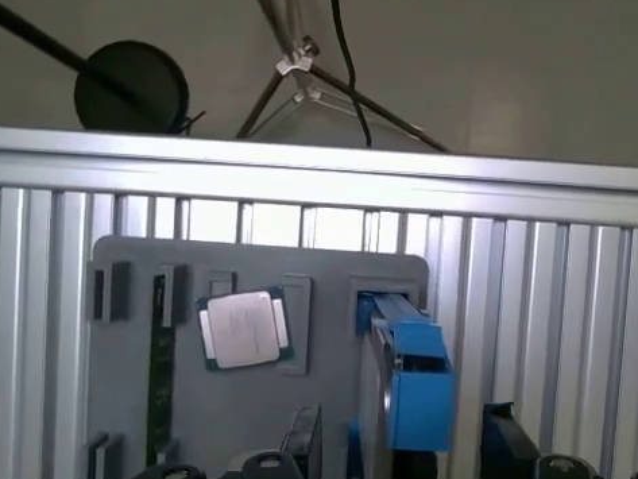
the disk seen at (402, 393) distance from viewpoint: 173 mm.
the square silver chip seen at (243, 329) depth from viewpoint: 317 mm.
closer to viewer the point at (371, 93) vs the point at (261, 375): The point at (261, 375).
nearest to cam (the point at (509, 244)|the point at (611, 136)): The point at (509, 244).
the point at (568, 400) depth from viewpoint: 326 mm.
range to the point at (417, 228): 338 mm.
